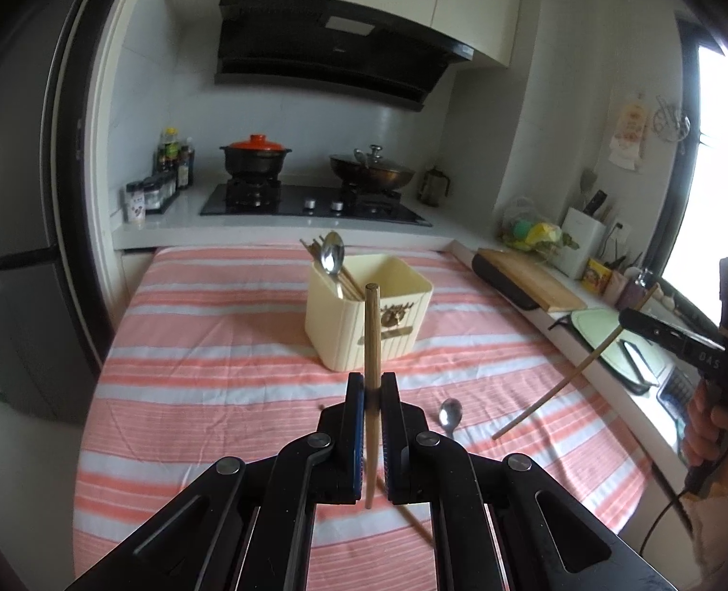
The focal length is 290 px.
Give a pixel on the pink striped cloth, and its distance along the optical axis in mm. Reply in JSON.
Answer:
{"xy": [203, 372], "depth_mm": 356}

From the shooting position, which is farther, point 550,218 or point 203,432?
point 550,218

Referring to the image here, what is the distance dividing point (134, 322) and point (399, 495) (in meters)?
0.52

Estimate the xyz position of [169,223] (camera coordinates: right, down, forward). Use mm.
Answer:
(-513, -195, 641)

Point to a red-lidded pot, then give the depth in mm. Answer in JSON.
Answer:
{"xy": [254, 154], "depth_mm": 803}

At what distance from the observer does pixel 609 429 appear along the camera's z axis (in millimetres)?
369

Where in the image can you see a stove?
(313, 200)

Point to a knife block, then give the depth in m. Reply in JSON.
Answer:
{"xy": [581, 239], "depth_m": 0.851}

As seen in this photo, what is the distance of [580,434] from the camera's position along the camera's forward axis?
1.192 ft

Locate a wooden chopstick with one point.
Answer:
(372,352)

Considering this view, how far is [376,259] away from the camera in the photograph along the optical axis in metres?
0.50

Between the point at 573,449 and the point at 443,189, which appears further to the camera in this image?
the point at 443,189

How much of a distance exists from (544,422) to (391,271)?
368mm

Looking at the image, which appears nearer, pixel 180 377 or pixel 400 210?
pixel 180 377

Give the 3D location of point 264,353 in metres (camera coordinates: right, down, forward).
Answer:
(-0.148, 0.085, 0.415)

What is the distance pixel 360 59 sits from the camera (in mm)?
862

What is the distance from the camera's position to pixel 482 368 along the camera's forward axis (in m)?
0.48

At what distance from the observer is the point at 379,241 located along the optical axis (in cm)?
84.8

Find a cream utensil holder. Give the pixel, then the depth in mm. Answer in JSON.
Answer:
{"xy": [336, 328], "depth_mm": 386}

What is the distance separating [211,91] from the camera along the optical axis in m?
0.86

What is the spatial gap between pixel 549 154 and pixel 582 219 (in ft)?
0.97

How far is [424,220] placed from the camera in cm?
102.9

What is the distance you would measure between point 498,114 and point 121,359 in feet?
4.46
